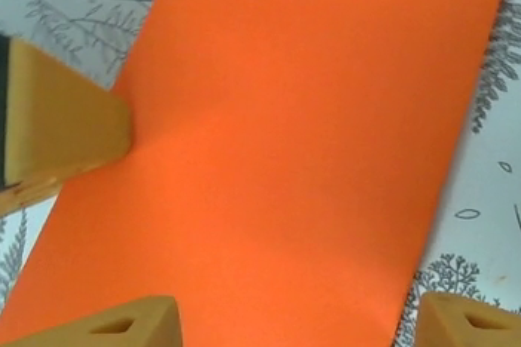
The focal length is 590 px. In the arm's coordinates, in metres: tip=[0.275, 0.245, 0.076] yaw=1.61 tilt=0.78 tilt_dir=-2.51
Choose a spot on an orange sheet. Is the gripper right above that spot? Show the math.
Orange sheet: at (299, 76)
Where the gripper would land: (417, 282)
Gap right in the picture ≈ -0.029 m
Gap up in the picture ≈ 0.054 m
Picture right, in the arm's axes = (cos(yaw), sin(yaw)) = (cos(1.61), sin(1.61)) = (-0.039, 0.999)
Picture up, in the arm's axes = (-sin(yaw), cos(yaw)) = (-0.999, -0.039)
Move = gap right × picture right + gap up × picture up = -0.029 × (-0.039, 0.999) + 0.054 × (-0.999, -0.039) = (-0.053, -0.031) m
New position = tip + move = (0.275, 0.245) + (-0.053, -0.031) = (0.222, 0.214) m
Length of the move = √((-0.053)² + (-0.031)²) = 0.061 m
Lined up (within 0.02 m)? 0.061 ≥ 0.02, so no
